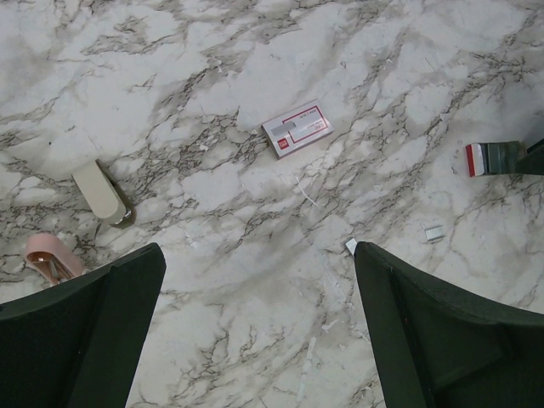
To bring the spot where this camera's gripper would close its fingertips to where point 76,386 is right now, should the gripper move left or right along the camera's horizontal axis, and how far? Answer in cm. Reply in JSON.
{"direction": "left", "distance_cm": 4.2}

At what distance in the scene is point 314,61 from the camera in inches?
14.59

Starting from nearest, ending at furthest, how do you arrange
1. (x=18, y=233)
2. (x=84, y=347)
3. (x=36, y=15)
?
(x=84, y=347) < (x=18, y=233) < (x=36, y=15)

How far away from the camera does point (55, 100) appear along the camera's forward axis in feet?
1.051

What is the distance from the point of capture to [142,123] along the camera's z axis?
332 millimetres

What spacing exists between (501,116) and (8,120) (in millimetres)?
539

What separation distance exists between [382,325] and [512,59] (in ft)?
1.517

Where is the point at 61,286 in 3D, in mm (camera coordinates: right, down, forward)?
(-61, 22, 94)

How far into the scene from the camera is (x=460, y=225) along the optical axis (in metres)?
0.379

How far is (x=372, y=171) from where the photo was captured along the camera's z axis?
368mm

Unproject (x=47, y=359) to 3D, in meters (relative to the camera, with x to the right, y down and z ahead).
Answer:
(-0.049, 0.033, 0.071)

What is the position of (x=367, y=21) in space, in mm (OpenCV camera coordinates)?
(108, -219, 387)

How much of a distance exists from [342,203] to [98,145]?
0.254 metres

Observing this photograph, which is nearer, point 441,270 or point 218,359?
point 218,359

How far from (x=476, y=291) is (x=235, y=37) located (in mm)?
390

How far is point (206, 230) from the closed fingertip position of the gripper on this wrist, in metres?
0.192

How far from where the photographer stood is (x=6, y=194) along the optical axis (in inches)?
11.98

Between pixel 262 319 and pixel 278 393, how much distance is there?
0.075 metres

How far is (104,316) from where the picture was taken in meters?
0.096

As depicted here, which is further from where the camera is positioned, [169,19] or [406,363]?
[169,19]

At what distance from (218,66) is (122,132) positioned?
0.394ft

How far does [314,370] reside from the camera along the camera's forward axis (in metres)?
0.335

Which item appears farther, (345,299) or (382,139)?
(382,139)

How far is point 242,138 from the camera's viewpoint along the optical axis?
347mm

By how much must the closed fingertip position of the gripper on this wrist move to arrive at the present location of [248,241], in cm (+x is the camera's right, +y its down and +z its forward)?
(-2.0, 1.5, 18.8)

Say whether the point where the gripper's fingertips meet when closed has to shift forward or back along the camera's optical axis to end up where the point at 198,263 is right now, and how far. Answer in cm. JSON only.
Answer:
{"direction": "forward", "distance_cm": 17.7}

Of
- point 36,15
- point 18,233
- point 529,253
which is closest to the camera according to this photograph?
point 18,233
